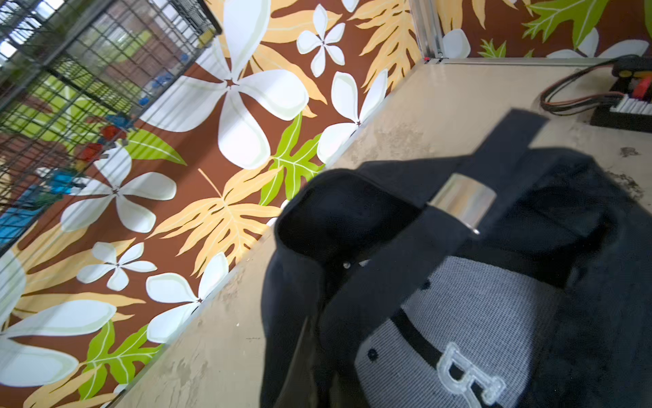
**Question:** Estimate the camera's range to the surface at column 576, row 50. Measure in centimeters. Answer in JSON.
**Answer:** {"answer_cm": 35.0}

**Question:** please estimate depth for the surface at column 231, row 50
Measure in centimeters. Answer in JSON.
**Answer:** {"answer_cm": 34.3}

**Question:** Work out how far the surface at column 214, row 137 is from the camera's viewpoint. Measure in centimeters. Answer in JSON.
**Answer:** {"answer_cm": 38.0}

